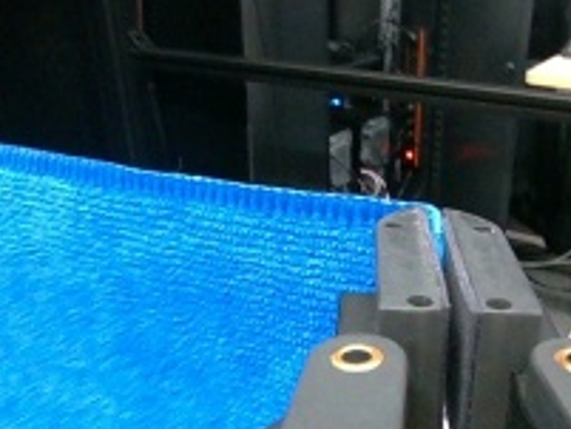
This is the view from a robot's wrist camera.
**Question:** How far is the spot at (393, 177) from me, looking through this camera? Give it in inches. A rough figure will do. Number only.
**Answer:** 79

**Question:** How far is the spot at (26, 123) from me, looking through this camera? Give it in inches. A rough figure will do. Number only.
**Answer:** 55

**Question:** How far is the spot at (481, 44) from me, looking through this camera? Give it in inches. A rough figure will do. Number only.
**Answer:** 61

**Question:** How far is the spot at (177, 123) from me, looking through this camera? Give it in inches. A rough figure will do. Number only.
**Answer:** 63

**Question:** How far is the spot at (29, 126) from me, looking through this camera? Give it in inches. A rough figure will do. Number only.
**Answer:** 55

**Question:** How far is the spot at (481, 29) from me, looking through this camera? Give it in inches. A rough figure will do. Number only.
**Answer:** 61

